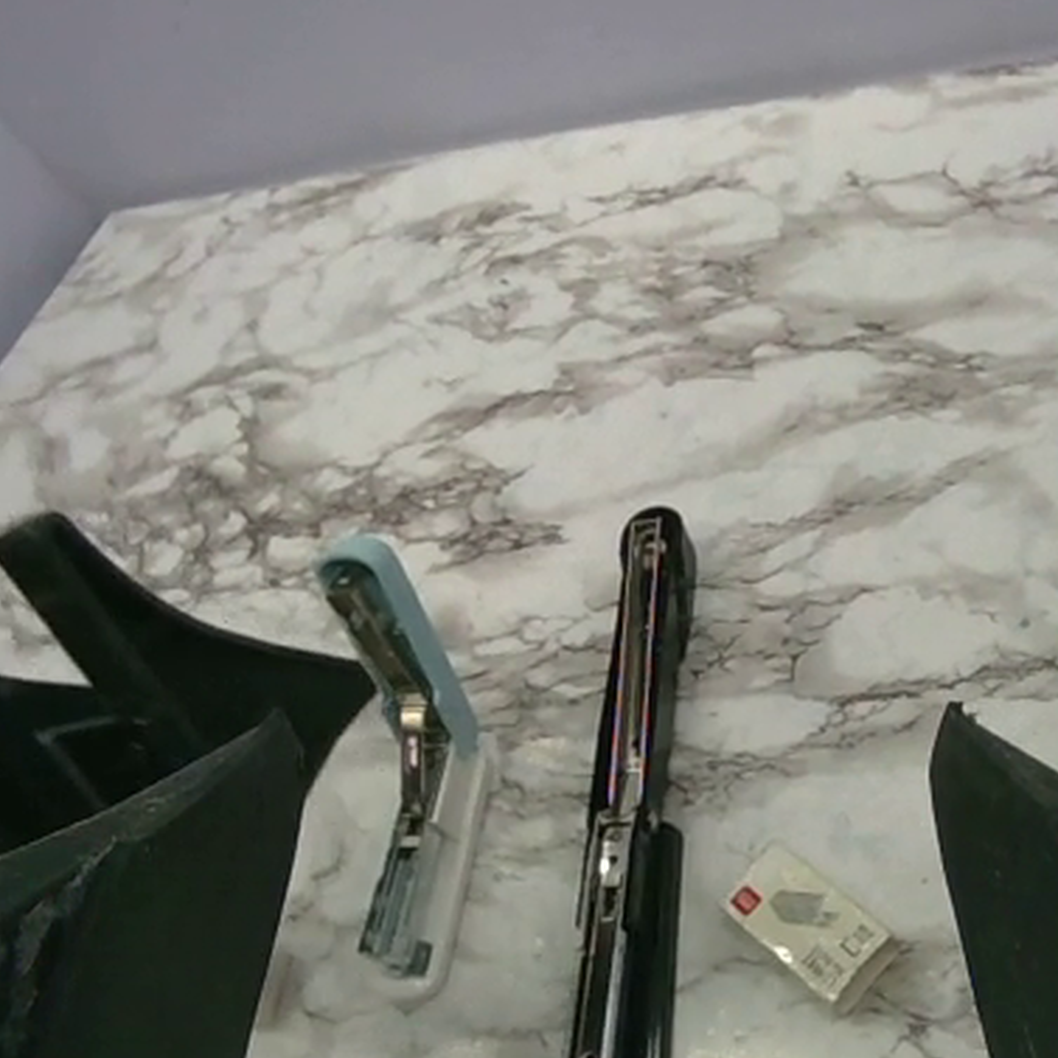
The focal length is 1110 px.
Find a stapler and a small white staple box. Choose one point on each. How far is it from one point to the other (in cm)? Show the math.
Stapler: at (447, 756), depth: about 44.2 cm
Small white staple box: at (823, 935), depth: about 36.2 cm
Gap across the image: about 14.7 cm
Depth gap = 44.2 - 36.2 = 8.0 cm
Straight-line distance = sqrt(gap across the image^2 + depth gap^2) = sqrt(14.7^2 + 8.0^2) = 16.7 cm
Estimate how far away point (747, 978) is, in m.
0.380
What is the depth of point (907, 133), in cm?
60.3
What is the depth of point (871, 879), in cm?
38.3
